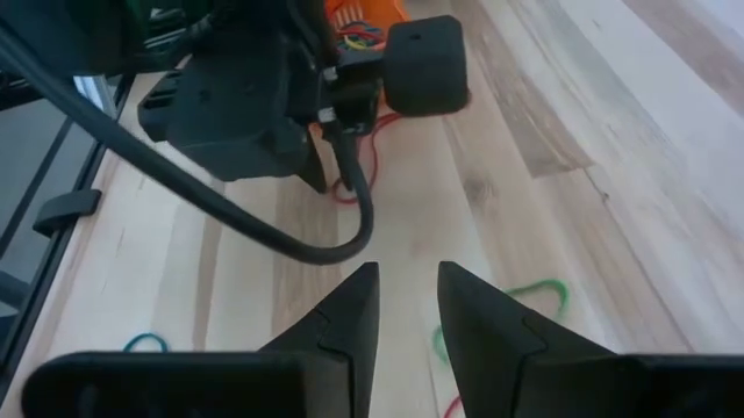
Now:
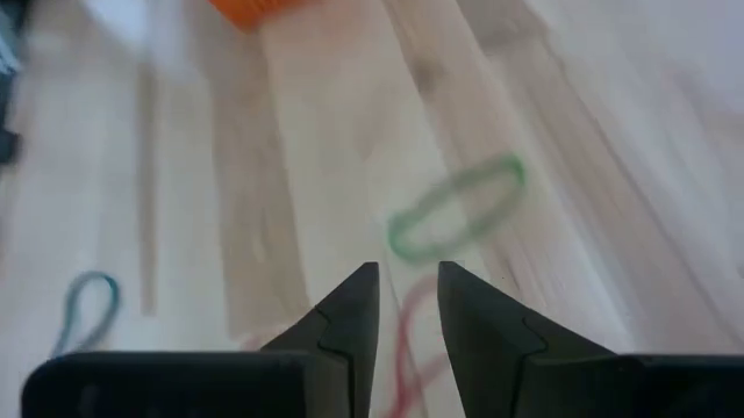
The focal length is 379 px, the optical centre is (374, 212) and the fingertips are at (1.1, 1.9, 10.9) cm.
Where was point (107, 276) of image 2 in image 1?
[159, 339]
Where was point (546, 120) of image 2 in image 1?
[589, 244]
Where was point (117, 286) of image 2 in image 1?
[167, 346]
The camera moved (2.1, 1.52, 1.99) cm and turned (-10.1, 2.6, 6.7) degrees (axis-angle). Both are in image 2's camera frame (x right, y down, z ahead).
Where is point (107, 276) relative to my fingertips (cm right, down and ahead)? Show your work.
In image 1: (159, 339)
Lens distortion: small
Corrected for the turn = (159, 339) rotated by (10.1, -2.6, -6.7) degrees = (159, 295)
Disparity in x = 159 − 107 = 52 px
Pixels from centre = 159 − 374 = -215 px
Depth = (focal length × move right − pixels from centre × move ahead) ÷ disparity = (379 × 2.1 − (-215) × 1.99) ÷ 52 = (795.9 − (-427.85)) ÷ 52 = 1223.75 ÷ 52 = 23.5 cm
Right of the camera ≈ -16.8 cm
Down from the camera ≈ 4.1 cm
Offset = (right, down, depth) − fingertips = (-16.8, 4.1, 23.5) − (1.1, 1.9, 10.9) = (-17.9, 2.2, 12.6) cm
If I closed now, would that point be between the fingertips? no
